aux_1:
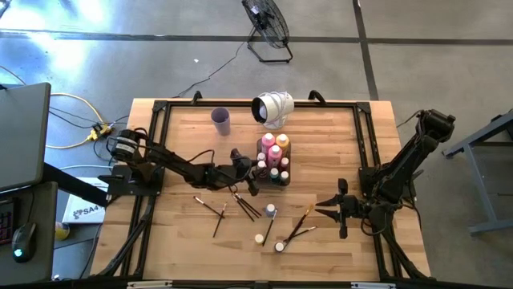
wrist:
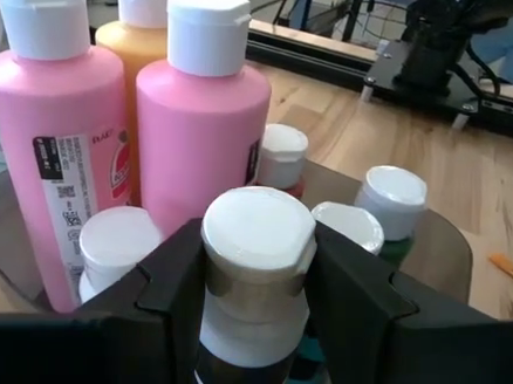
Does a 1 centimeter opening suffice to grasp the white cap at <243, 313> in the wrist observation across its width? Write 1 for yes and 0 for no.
0
